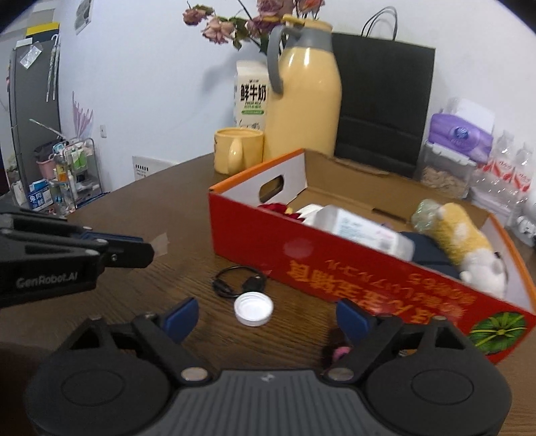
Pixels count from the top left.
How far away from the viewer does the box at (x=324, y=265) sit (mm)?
188 millimeters.

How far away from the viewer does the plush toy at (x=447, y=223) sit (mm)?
220 millimeters.

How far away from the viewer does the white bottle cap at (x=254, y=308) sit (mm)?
189 millimeters.

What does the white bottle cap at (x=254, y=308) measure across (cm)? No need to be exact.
3 centimeters.

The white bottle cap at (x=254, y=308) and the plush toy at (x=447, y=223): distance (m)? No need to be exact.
0.22 meters.

